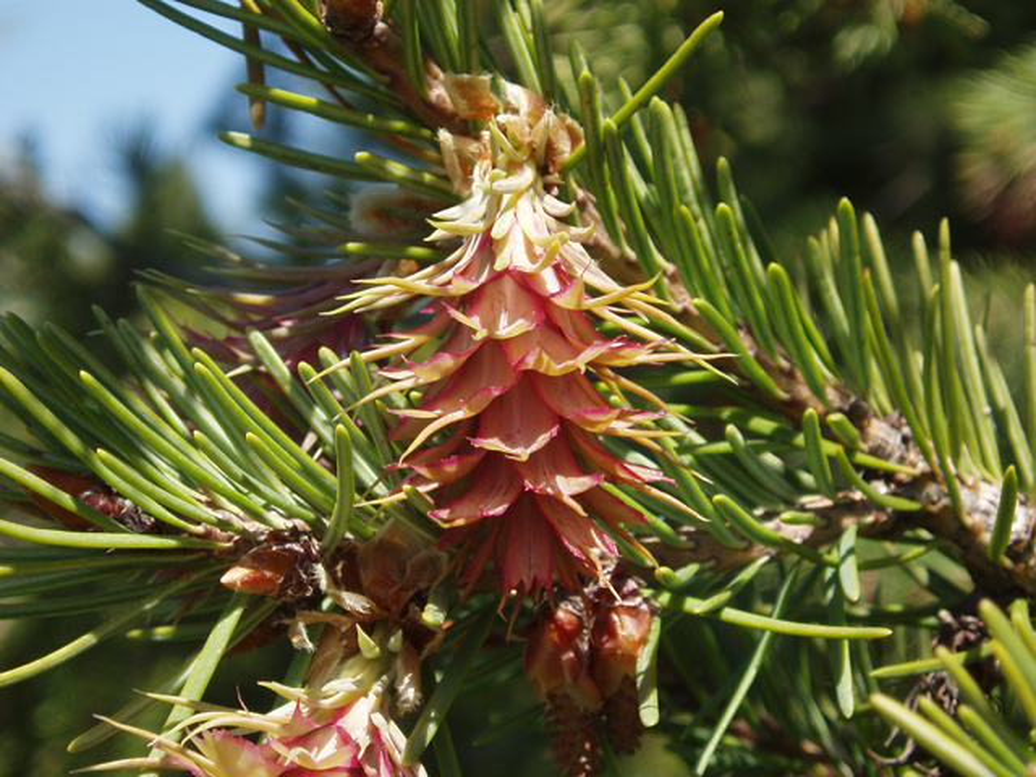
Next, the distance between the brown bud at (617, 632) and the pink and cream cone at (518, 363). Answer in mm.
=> Straight line: 26mm.
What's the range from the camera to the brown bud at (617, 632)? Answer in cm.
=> The camera is 8.3cm from the brown bud at (617, 632).
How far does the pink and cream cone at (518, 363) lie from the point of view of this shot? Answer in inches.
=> Around 2.8in.
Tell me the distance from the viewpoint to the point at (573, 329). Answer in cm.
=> It's about 7.5cm away.
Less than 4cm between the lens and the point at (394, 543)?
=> No
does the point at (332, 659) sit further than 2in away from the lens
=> Yes
